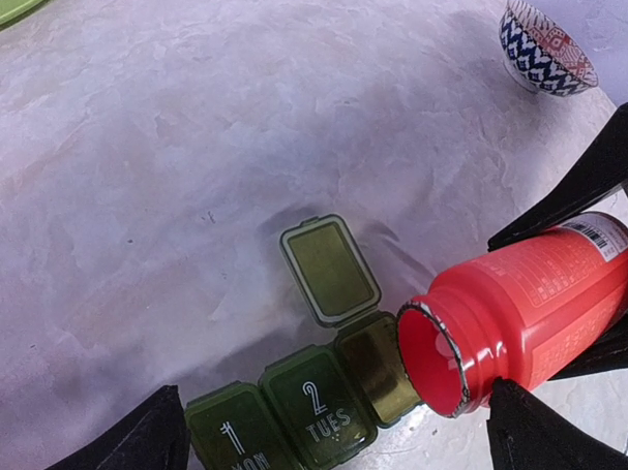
[request] To line up with the red-and-white patterned bowl at (545, 60), should the gripper slide right or left?
[reply] Right
[request] Should the gripper move to the right or to the left in order to line up with the bottle at (513, 313)?
[reply] Right
[request] Is the red-and-white patterned bowl at (545, 60) at a larger or smaller distance from the camera than the bottle at (513, 313)? Say farther or closer.
[reply] Farther
[request] Relative to the photo, should the bottle at (513, 313) be pushed down or up so it arrives at the red-and-white patterned bowl at (545, 60)?
[reply] Up
